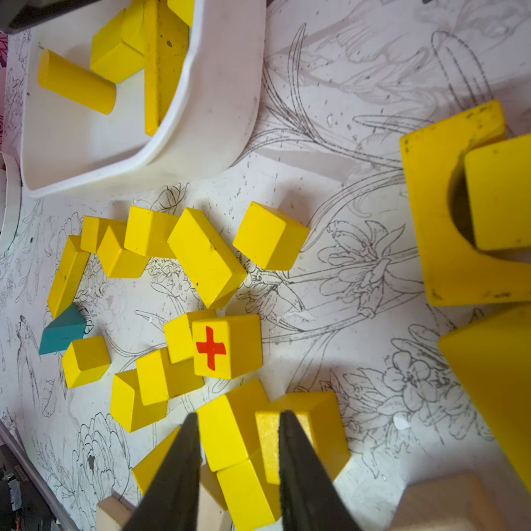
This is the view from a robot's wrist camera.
1. Which lies at the greater depth: the yellow cube near (211, 266) or the red cross?
yellow cube
2. Planning a pinch grasp: is the yellow cube near (211, 266) narrower than the 0.014m finger gap?
no
3. Roughly how long would you say the yellow cube near (211, 266) is? Measure in m. Just the number.
0.062
